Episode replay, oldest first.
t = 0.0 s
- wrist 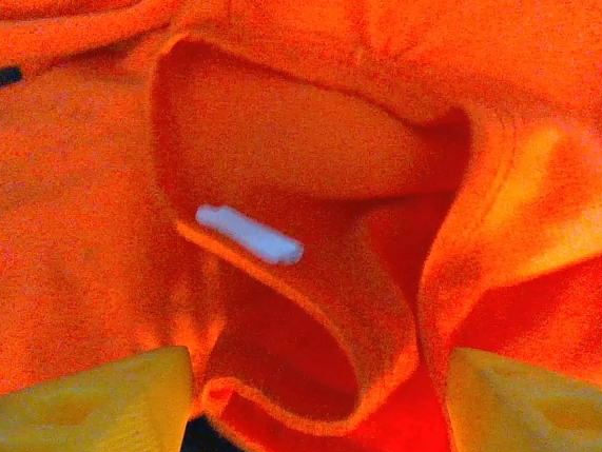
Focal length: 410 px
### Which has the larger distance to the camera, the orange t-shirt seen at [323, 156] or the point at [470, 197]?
The orange t-shirt seen at [323, 156]

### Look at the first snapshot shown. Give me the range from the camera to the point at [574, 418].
2.7 in

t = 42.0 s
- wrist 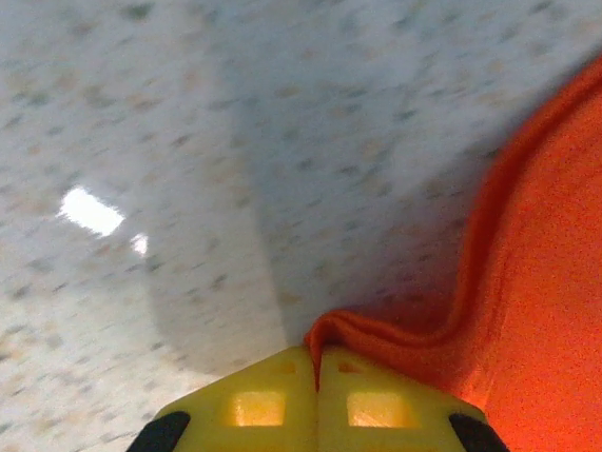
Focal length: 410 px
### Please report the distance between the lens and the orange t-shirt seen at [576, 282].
3.5 in

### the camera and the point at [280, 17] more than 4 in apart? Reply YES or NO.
NO

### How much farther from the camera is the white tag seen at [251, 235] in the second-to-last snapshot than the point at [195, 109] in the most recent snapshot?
1.0 in

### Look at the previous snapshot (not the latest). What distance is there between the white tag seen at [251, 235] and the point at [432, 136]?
2.5 in

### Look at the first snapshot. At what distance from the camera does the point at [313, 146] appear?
4.7 in

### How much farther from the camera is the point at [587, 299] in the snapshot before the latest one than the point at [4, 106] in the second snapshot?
1.7 in

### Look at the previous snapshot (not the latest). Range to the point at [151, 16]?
5.0 in

